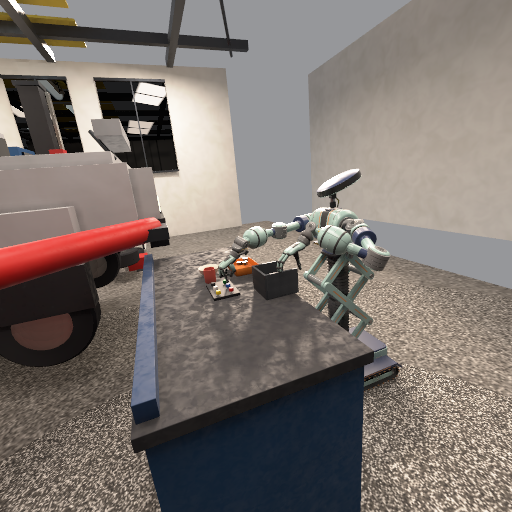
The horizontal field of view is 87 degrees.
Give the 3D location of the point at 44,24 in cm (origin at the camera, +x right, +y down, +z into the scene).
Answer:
(-405.4, -443.8, 517.3)

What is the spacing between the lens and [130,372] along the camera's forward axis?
2.200m

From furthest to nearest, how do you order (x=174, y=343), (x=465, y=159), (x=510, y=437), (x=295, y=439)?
1. (x=465, y=159)
2. (x=510, y=437)
3. (x=174, y=343)
4. (x=295, y=439)

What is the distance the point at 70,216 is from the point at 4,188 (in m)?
0.447

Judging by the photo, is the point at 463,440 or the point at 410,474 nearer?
the point at 410,474

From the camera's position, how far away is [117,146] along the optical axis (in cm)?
269.4

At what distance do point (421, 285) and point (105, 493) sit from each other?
11.360 feet

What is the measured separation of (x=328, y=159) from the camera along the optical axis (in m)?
8.878

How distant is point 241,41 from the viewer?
6.449 m

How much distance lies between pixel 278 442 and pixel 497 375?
185.7 centimetres

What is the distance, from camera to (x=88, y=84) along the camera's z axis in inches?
254.80

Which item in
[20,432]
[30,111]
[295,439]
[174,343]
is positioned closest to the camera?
[295,439]

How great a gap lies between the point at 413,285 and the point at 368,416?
7.137 feet

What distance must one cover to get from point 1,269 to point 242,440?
1214mm

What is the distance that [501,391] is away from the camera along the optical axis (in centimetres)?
170.1

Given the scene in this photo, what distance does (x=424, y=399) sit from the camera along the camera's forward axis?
169.5cm

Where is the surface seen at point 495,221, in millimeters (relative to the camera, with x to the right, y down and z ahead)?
(4269, -615, 4810)

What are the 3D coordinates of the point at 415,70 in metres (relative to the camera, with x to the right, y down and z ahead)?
(3.347, -3.893, 5.664)

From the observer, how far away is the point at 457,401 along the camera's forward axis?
65.34 inches

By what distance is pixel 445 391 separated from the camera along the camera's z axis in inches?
68.48

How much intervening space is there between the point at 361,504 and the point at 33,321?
2224mm

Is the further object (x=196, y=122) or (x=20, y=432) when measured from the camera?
(x=196, y=122)

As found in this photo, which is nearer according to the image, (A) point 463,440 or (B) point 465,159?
(A) point 463,440
